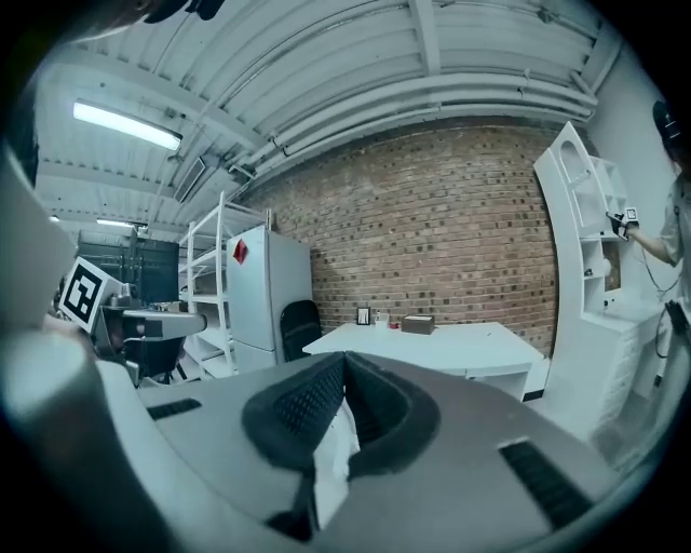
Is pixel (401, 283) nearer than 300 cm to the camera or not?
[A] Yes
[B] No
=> [A]
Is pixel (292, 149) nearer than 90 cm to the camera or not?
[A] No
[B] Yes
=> [A]
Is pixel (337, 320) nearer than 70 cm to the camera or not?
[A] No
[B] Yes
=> [A]
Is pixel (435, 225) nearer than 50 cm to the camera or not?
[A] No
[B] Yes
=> [A]
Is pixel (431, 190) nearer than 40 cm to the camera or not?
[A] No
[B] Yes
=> [A]
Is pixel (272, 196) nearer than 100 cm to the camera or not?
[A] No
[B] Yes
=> [A]
